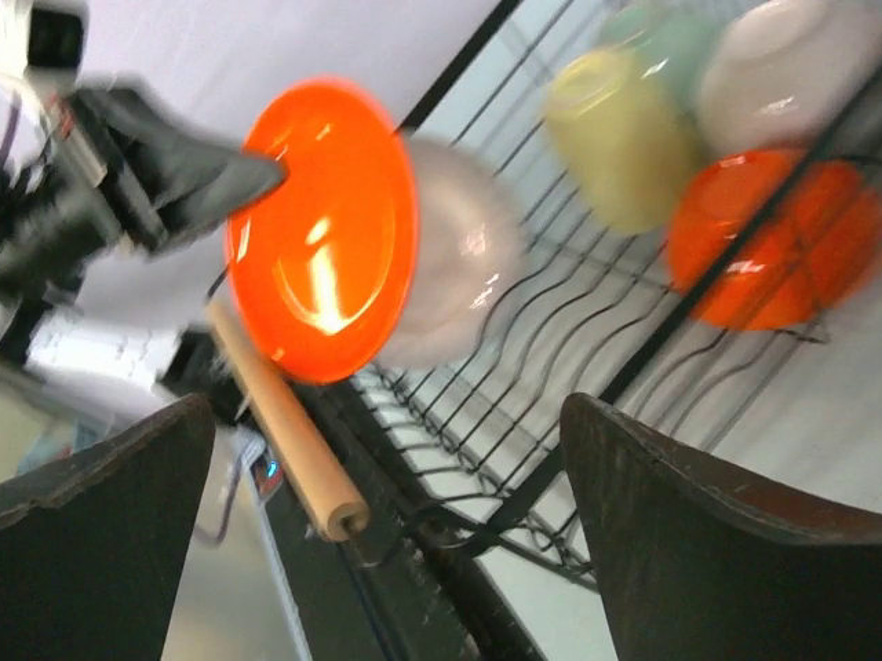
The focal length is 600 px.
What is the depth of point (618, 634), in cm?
11.1
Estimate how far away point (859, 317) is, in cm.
31.2
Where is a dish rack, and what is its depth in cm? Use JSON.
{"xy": [602, 336], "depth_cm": 41.4}
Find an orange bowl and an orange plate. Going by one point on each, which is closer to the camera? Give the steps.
Orange bowl: pixel (809, 258), depth: about 28.5 cm
Orange plate: pixel (323, 241), depth: about 31.5 cm
Depths: 28.5 < 31.5
Closer to the camera: orange bowl
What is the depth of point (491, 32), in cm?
47.8
